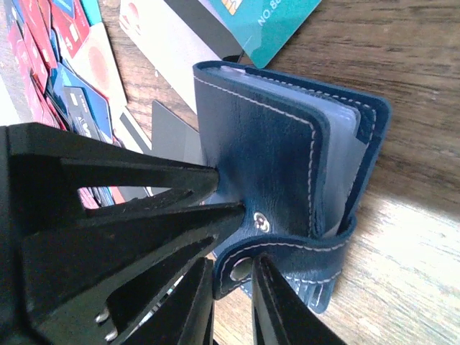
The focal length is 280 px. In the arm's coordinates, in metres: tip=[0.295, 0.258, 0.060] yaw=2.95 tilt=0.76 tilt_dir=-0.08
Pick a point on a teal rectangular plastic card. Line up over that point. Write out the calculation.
Teal rectangular plastic card: at (262, 25)
Going straight down, the gripper lands at: (233, 273)
Error right in the picture ≈ -0.026 m (measured parallel to the ground, though from here the point appears right of the landing spot)
Error up in the picture ≈ 0.073 m
Picture right, in the arm's axes = (cos(yaw), sin(yaw)) = (cos(2.95), sin(2.95)) = (-0.982, 0.190)
Picture up, in the arm's axes = (-sin(yaw), cos(yaw)) = (-0.190, -0.982)
Move = error right × picture right + error up × picture up = -0.026 × (-0.982, 0.190) + 0.073 × (-0.190, -0.982) = (0.012, -0.077) m
Goal = tip + move = (0.295, 0.258) + (0.012, -0.077) = (0.307, 0.181) m
Length of the move = √(0.012² + (-0.077)²) = 0.078 m
Lined up already (within 0.02 m)? 0.078 ≥ 0.02, so no
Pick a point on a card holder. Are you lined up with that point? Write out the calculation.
Card holder: at (292, 143)
Going straight down, the gripper lands at: (233, 273)
Error right in the picture ≈ 0.006 m
Error up in the picture ≈ 0.044 m
Picture right, in the arm's axes = (cos(yaw), sin(yaw)) = (cos(2.95), sin(2.95)) = (-0.982, 0.190)
Picture up, in the arm's axes = (-sin(yaw), cos(yaw)) = (-0.190, -0.982)
Move = error right × picture right + error up × picture up = 0.006 × (-0.982, 0.190) + 0.044 × (-0.190, -0.982) = (-0.014, -0.042) m
Goal = tip + move = (0.295, 0.258) + (-0.014, -0.042) = (0.281, 0.216) m
Length of the move = √((-0.014)² + (-0.042)²) = 0.044 m
Lined up (within 0.02 m)? 0.044 ≥ 0.02, so no
